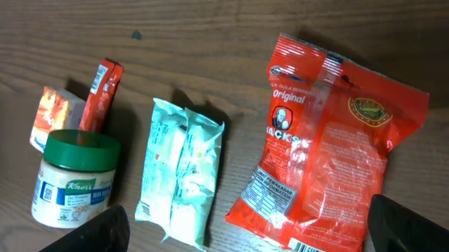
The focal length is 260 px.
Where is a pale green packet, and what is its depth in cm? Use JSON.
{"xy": [180, 173], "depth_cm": 23.5}
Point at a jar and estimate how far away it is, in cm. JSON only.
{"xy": [76, 174], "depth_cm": 24.0}
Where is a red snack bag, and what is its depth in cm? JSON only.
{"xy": [345, 112], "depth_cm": 17.1}
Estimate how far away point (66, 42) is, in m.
0.333
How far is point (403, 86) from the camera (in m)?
0.184
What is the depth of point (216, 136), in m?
0.218
